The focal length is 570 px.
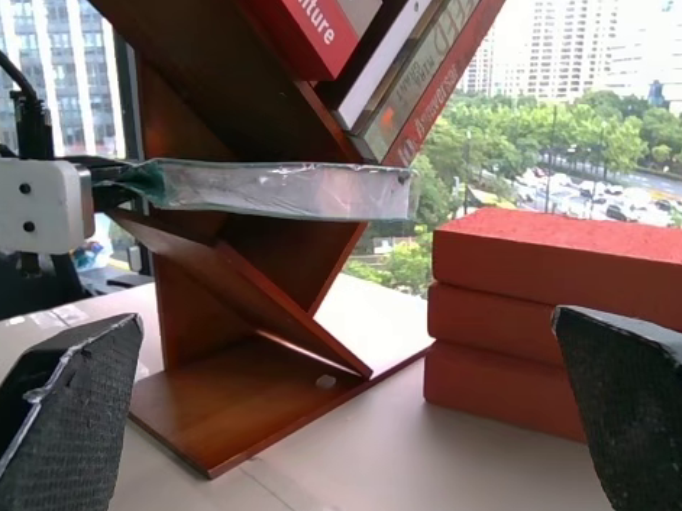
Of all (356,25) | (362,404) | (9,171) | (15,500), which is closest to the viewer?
(15,500)

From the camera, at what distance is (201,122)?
508 millimetres

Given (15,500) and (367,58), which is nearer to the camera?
(15,500)

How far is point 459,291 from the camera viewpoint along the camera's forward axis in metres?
0.49

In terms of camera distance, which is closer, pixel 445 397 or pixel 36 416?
pixel 36 416

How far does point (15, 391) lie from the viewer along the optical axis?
0.218 feet

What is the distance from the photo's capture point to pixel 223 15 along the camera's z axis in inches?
13.97

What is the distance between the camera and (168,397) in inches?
20.22

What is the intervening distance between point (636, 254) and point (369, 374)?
25.2 centimetres

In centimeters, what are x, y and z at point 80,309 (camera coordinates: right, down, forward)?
(-37.0, 7.6, 78.4)

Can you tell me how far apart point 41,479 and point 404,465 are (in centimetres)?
41.9

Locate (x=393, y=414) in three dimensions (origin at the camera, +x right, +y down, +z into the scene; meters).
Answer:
(0.046, 0.144, 0.519)

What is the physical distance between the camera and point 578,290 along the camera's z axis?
45.0 centimetres

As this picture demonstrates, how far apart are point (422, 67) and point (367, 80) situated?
55mm

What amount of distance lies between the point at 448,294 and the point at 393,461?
144 millimetres

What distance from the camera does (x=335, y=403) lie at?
1.702 feet

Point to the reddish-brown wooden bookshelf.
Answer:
(255, 281)

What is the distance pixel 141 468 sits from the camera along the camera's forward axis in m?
0.44
